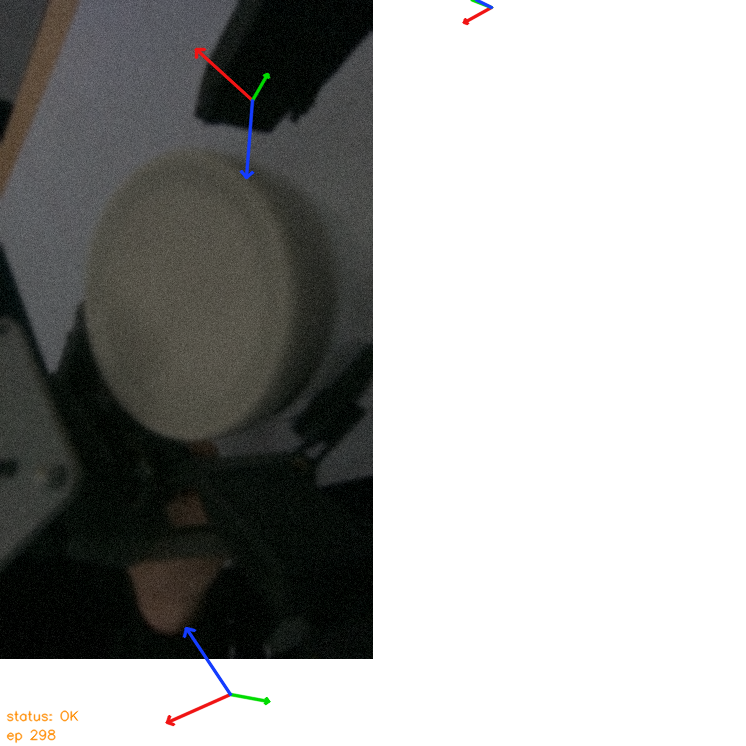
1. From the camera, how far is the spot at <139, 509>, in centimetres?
about 11.2 centimetres
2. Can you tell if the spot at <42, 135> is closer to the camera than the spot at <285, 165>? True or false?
false
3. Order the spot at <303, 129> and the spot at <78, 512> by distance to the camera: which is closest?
the spot at <78, 512>
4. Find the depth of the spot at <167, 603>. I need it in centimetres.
about 17.0 centimetres
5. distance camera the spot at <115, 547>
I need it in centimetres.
about 10.9 centimetres
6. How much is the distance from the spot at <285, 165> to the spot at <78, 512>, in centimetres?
about 22.9 centimetres
